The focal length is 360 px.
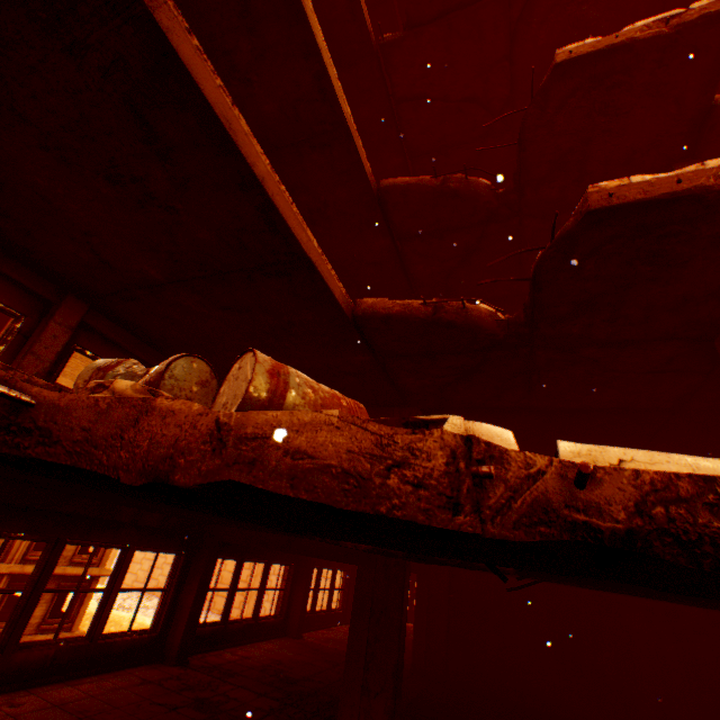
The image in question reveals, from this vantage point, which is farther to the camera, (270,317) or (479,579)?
(479,579)

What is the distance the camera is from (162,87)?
3.07 metres

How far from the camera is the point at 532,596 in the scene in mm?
9734

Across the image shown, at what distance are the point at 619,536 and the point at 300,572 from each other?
13.2 metres

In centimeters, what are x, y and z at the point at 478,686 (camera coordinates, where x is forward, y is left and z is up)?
(921, -304, -836)

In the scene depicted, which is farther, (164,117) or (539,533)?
(164,117)

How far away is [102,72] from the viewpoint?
9.96ft

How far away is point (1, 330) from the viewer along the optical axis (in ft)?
65.4

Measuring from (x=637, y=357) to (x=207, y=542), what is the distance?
938 cm

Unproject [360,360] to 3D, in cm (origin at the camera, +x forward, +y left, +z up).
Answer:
(675, -1, -1)

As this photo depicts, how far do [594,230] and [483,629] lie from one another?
10597mm

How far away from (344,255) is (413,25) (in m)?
4.61

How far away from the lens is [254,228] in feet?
14.1

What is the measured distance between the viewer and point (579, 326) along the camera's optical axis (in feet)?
16.8

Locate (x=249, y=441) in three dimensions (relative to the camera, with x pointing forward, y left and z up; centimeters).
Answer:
(116, 36, -26)

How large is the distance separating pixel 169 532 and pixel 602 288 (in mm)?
9232

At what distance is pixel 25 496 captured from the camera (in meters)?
5.53

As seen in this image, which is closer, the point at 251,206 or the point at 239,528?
the point at 251,206

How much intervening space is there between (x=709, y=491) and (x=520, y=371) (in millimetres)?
5374

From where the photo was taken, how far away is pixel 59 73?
3.10 meters

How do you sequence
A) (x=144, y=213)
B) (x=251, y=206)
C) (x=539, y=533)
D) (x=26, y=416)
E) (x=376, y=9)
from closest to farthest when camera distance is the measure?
1. (x=539, y=533)
2. (x=26, y=416)
3. (x=251, y=206)
4. (x=144, y=213)
5. (x=376, y=9)

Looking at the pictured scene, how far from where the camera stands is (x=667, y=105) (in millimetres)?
5172

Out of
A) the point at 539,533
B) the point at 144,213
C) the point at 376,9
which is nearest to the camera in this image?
the point at 539,533
